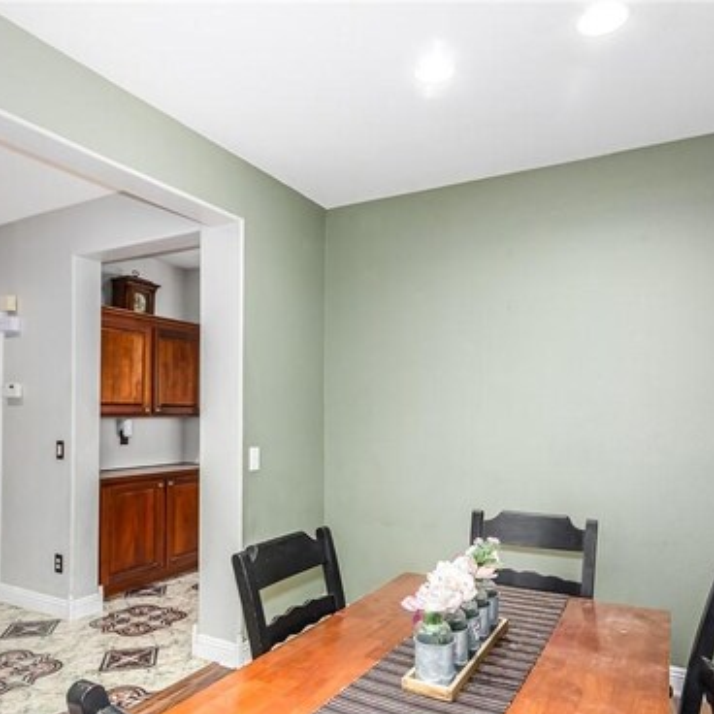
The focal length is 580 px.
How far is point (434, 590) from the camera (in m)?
1.422
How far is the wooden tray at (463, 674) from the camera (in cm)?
140.5
